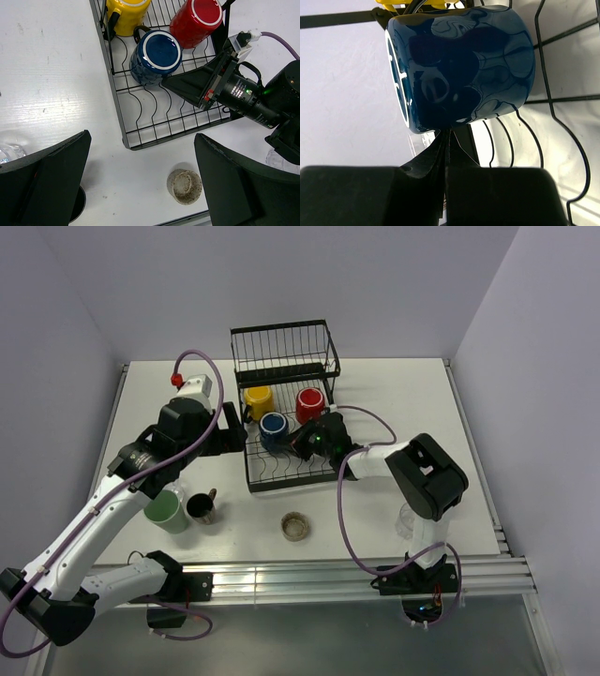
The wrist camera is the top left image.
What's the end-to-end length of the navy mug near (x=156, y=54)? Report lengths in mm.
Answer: 114mm
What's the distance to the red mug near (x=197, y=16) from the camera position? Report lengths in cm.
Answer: 35.2cm
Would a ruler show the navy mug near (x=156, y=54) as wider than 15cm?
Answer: No
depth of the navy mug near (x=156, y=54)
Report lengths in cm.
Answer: 32.6cm
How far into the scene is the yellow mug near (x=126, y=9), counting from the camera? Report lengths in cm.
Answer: 31.3cm
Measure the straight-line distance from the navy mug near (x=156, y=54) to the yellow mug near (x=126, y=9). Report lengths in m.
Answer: 0.090m
